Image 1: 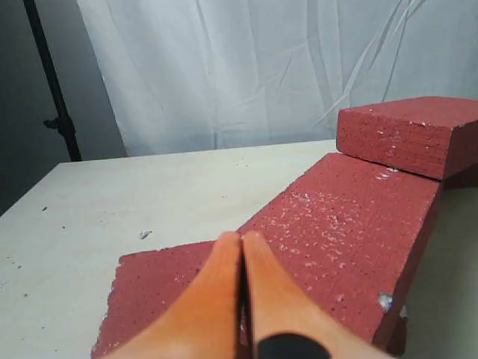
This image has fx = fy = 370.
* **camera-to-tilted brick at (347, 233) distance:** 28.0 centimetres
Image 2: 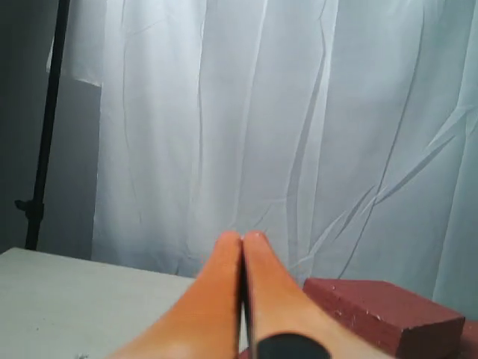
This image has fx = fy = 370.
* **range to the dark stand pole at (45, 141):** 74.9 centimetres
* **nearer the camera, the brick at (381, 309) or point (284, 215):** the brick at (381, 309)
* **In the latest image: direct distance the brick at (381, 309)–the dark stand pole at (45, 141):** 67.5 centimetres
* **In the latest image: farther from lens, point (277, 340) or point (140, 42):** point (140, 42)
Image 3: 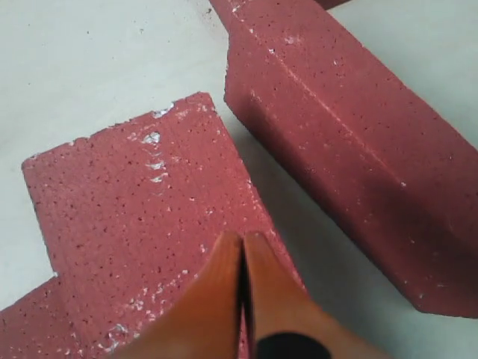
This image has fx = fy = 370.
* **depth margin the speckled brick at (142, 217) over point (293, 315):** 13.9 centimetres
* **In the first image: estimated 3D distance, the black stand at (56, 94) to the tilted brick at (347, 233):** 67.4 centimetres
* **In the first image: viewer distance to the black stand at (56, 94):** 74.6 centimetres
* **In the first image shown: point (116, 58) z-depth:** 72.3 centimetres
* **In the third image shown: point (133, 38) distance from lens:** 36.1 centimetres
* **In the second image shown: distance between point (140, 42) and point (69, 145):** 26.0 centimetres
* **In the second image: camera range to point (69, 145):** 77.2 centimetres
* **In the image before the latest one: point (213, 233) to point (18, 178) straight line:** 44.1 centimetres
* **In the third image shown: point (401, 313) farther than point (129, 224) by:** 8.2 centimetres
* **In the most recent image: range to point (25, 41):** 35.7 centimetres
